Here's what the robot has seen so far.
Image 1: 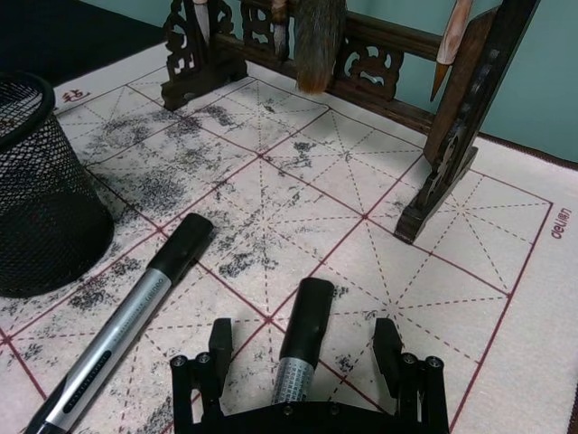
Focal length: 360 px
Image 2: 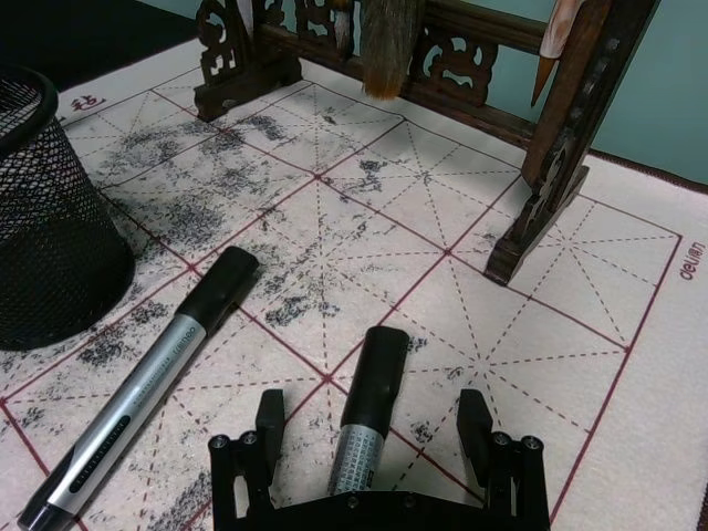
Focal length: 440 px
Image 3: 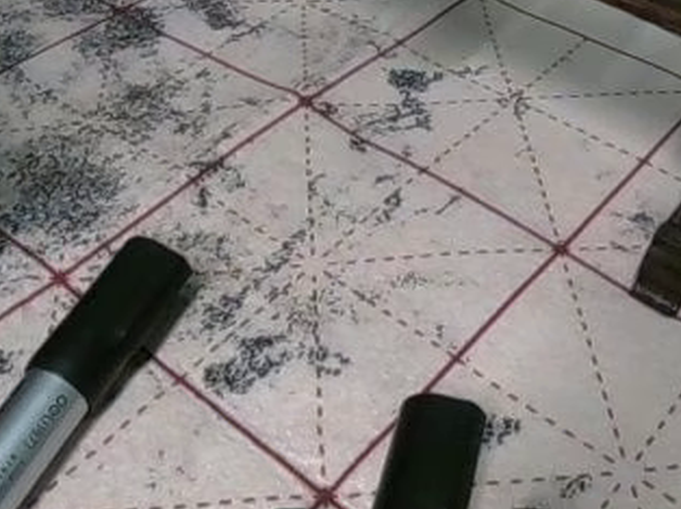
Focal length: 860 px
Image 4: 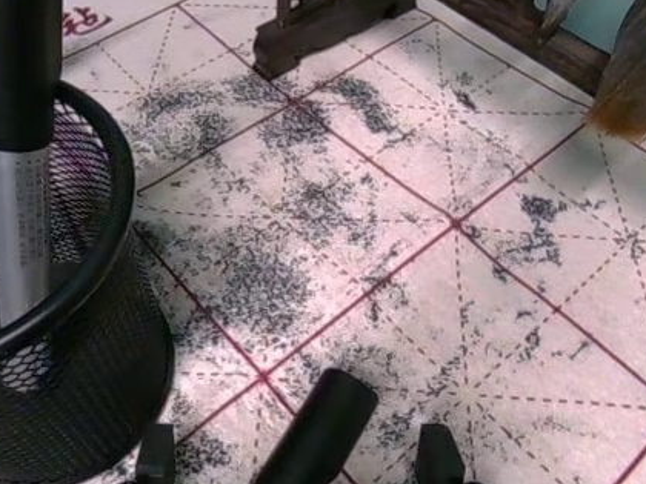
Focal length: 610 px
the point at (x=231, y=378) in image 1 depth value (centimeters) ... 17.6
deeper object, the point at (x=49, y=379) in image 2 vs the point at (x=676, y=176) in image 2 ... point at (x=676, y=176) in image 2
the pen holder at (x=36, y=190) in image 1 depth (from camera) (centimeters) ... 17.3
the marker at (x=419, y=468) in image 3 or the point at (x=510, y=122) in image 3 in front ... marker at (x=419, y=468) in image 3
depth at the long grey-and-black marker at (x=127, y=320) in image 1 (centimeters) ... 18.1
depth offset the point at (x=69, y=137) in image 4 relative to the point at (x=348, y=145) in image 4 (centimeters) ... -11.3
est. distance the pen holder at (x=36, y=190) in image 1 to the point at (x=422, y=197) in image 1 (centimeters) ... 21.0
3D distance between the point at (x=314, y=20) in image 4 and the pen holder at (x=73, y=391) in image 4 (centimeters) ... 21.0
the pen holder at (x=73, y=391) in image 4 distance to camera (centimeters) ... 14.3
